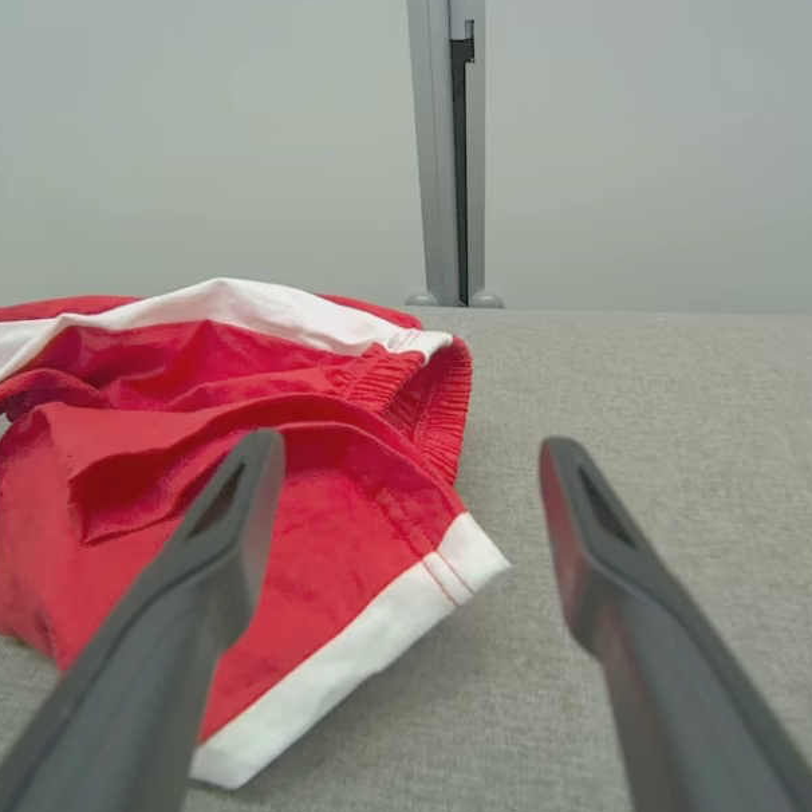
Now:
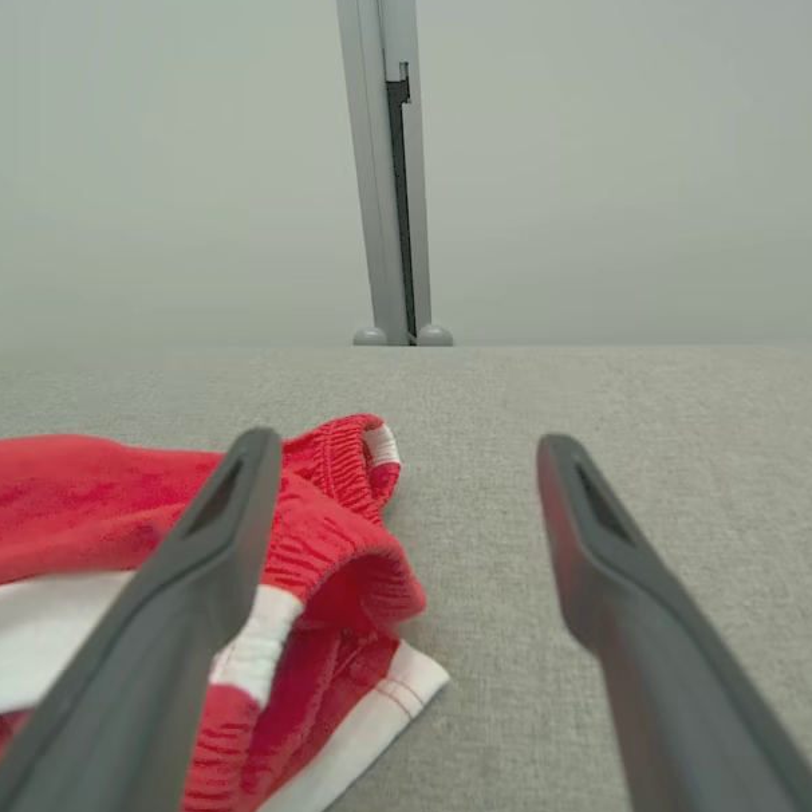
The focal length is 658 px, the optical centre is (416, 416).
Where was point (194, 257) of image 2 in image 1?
[251, 217]
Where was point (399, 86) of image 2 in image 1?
[464, 45]
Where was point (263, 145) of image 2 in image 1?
[323, 104]
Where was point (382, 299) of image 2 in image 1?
[435, 264]
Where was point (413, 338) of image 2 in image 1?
[465, 303]
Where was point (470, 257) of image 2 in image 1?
[527, 224]
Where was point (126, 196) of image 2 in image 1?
[186, 154]
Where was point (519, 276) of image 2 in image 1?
[576, 244]
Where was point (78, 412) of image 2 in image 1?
hidden
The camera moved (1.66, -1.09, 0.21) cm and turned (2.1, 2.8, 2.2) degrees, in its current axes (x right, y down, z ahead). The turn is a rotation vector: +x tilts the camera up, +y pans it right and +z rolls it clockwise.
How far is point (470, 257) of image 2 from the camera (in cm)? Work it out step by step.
Match in image 1: (527, 224)
Lens distortion: small
Without the rotation = (527, 224) rotated by (-2.1, -2.8, -2.2) degrees = (486, 248)
Disparity in x = 486 - 470 = 16 px
Pixels from centre = 486 - 416 = 70 px
Depth = (focal length · move right - pixels from centre · move ahead) / disparity = (658 · 1.66 - 70 · 0.21) / 16 = (1092.28 - 14.7) / 16 = 1077.58 / 16 = 67.3 cm
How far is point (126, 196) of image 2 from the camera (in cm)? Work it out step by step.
Match in image 1: (186, 154)
Lens distortion: small
Without the rotation = (186, 154) rotated by (-2.1, -2.8, -2.2) degrees = (143, 187)
Disparity in x = 143 - 126 = 17 px
Pixels from centre = 143 - 416 = -273 px
Depth = (focal length · move right - pixels from centre · move ahead) / disparity = (658 · 1.66 - (-273) · 0.21) / 17 = (1092.28 - (-57.33)) / 17 = 1149.61 / 17 = 67.6 cm
